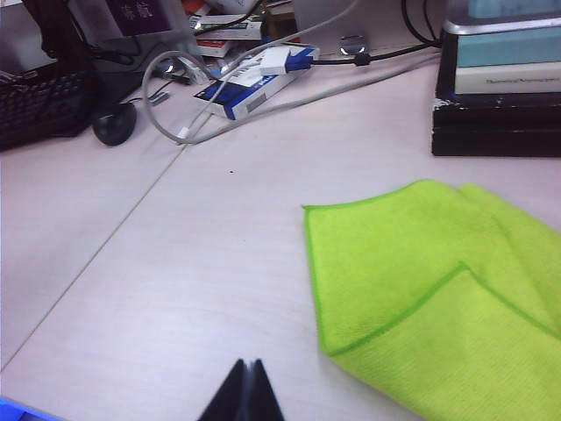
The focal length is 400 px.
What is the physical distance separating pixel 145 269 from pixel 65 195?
0.22 meters

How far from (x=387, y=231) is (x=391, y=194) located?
46 millimetres

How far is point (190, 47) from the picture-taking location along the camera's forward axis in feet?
2.42

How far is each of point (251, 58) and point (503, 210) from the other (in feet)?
1.76

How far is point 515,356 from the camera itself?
0.772 ft

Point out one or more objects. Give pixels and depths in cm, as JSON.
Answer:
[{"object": "rag", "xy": [438, 281], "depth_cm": 26.8}]

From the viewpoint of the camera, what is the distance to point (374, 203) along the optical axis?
0.38m

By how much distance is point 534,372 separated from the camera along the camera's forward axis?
228mm

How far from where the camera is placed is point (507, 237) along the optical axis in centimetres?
29.3

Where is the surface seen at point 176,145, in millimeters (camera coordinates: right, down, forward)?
(-154, -90, 563)

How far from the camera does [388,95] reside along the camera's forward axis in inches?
20.60

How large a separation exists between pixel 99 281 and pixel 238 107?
299mm

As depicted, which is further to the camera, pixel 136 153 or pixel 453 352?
pixel 136 153

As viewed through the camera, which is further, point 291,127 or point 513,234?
point 291,127

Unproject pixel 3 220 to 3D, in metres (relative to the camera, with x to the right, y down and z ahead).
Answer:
(-0.369, 0.015, 0.522)

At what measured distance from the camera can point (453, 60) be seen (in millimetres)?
435

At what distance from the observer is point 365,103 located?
52.2 cm

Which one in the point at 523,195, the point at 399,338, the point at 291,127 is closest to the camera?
the point at 399,338
